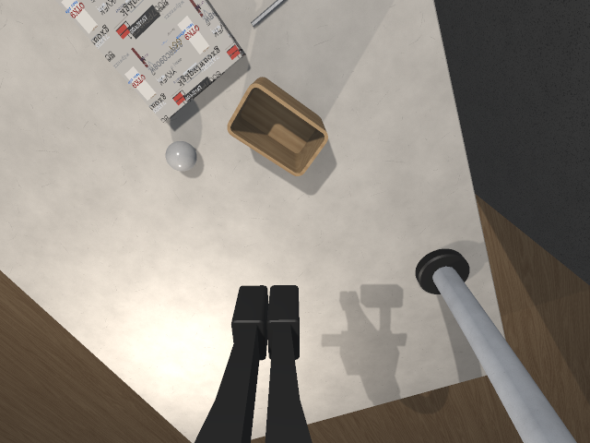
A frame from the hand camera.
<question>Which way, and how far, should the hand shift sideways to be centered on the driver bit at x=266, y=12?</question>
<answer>left: 2.1 cm</answer>
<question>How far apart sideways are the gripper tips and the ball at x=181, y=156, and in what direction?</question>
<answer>left: 14.4 cm</answer>
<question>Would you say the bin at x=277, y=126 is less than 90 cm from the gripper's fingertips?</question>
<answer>yes</answer>
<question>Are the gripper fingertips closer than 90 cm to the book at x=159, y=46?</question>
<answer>yes</answer>
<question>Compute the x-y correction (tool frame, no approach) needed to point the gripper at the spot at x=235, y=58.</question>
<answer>left: 6.0 cm, up: 9.1 cm</answer>
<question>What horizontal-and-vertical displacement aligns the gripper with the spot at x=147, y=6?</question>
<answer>left: 15.8 cm, up: 14.5 cm</answer>
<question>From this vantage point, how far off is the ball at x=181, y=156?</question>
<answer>44.6 cm</answer>
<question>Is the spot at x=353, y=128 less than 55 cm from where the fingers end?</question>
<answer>yes</answer>
